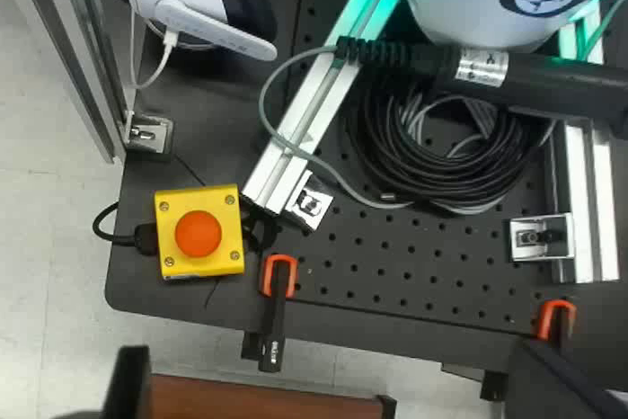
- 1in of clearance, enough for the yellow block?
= No
